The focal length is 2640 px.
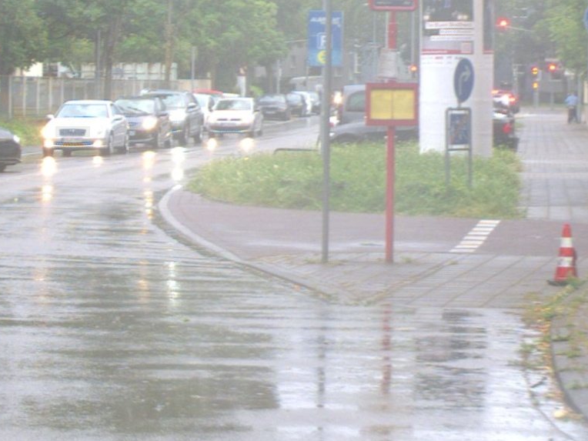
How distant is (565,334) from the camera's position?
59.8 feet

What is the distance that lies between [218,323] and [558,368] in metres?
9.45

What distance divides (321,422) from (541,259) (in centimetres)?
308

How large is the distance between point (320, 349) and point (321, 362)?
12cm

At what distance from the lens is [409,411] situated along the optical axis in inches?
997

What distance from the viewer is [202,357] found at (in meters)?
25.1

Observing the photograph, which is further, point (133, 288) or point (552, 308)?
point (133, 288)

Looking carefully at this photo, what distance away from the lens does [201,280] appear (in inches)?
987

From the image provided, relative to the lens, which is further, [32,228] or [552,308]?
[32,228]

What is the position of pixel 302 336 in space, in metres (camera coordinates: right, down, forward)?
(0.08, 1.09, 24.96)

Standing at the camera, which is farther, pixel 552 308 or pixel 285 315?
pixel 285 315

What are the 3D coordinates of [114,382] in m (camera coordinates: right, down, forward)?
(-1.70, 1.53, 24.99)

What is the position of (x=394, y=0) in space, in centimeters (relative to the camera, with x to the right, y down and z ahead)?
(97, -211, 2540)

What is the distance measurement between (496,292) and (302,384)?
335cm

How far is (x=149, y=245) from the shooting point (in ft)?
82.3

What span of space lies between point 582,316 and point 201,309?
22.2 feet

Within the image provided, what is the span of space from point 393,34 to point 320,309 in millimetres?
2678

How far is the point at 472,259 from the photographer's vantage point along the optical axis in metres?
26.5

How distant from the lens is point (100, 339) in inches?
980

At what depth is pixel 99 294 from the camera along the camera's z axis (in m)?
24.9

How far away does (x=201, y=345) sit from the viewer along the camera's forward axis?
2491 centimetres
